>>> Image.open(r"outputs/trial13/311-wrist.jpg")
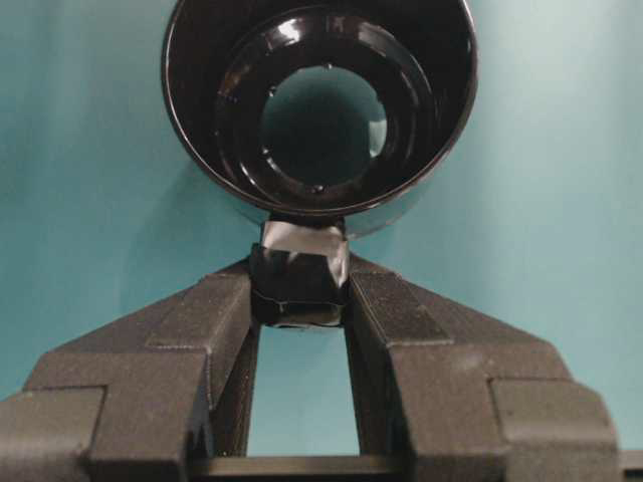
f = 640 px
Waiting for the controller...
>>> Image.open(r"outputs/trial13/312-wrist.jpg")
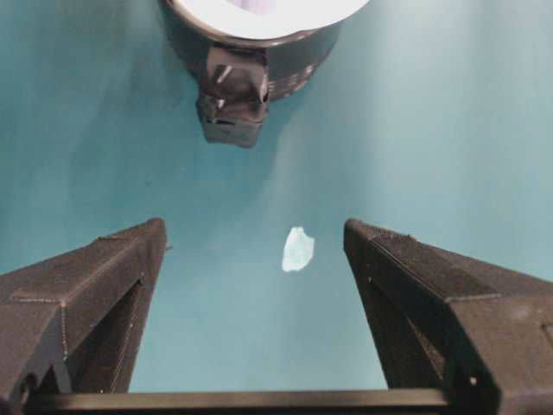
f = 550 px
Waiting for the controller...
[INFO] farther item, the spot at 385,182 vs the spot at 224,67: spot at 385,182
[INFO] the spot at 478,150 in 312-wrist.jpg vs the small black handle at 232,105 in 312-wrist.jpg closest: small black handle at 232,105 in 312-wrist.jpg
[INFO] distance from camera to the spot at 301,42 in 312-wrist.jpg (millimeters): 177
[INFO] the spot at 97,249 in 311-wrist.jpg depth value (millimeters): 208
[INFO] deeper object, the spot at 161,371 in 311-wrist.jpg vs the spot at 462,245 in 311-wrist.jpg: spot at 462,245 in 311-wrist.jpg
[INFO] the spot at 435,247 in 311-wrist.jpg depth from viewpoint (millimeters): 206
